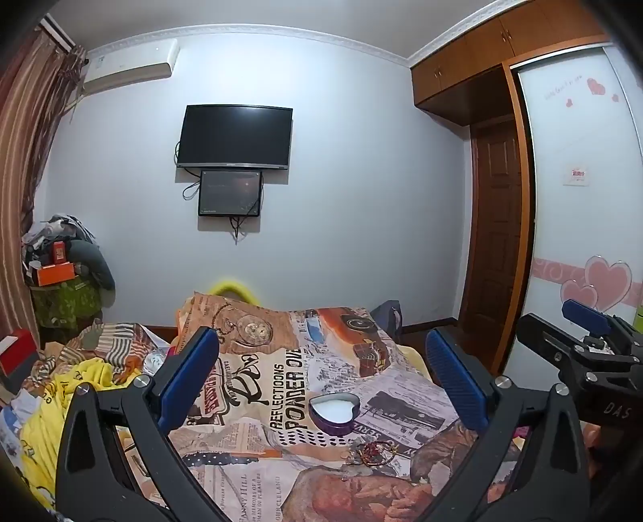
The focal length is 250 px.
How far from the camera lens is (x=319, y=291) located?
174.7 cm

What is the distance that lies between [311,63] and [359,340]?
190.7cm

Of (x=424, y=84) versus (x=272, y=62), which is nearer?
(x=272, y=62)

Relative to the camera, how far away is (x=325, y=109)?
1.555 m

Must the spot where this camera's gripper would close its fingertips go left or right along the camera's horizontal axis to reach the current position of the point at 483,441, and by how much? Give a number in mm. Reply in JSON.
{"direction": "right", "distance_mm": 43}

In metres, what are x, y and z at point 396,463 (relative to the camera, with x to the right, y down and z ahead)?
(0.116, 0.321, 0.275)

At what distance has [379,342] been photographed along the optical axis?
82.7 cm

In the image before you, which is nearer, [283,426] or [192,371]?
[192,371]

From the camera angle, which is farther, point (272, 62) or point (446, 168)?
point (446, 168)

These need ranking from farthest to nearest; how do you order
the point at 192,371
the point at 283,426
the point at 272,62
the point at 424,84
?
the point at 424,84, the point at 272,62, the point at 283,426, the point at 192,371

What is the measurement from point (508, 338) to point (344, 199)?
1393 millimetres

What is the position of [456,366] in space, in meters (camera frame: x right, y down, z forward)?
(0.051, 0.041, 0.077)

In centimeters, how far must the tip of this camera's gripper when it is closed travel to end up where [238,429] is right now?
32.9

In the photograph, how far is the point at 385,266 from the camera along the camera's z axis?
187.8 centimetres

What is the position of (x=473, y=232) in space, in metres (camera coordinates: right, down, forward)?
(1.405, -0.246, 1.987)

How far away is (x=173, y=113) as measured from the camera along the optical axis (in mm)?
1241

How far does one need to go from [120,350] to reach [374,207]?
179.7cm

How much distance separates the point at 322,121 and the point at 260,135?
1.552 feet

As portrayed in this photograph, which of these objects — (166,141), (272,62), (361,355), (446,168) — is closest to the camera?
(361,355)

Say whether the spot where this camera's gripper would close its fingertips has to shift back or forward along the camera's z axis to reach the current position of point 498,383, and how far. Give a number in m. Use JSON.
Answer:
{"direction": "back", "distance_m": 0.070}

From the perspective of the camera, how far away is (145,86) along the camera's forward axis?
110.9cm

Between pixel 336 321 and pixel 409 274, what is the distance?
120.7cm

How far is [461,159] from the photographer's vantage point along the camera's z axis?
1.989 m

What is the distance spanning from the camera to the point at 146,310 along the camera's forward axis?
4.531 ft

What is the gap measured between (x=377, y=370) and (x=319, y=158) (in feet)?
4.631

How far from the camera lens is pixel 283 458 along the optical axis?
26.8 cm

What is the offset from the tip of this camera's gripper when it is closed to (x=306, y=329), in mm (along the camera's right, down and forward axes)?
(-61, 246, 817)
